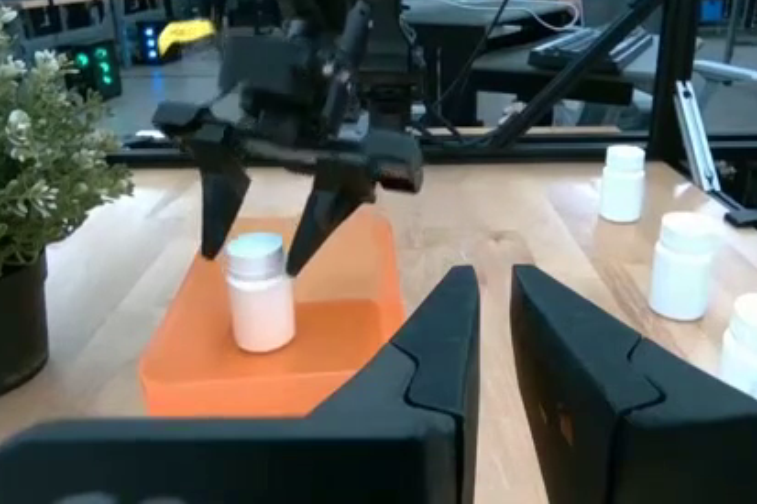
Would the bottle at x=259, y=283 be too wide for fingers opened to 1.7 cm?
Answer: Yes
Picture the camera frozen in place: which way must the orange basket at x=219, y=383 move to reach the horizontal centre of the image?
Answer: right
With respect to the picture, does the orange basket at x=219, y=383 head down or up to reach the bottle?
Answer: up
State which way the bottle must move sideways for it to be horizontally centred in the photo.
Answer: right
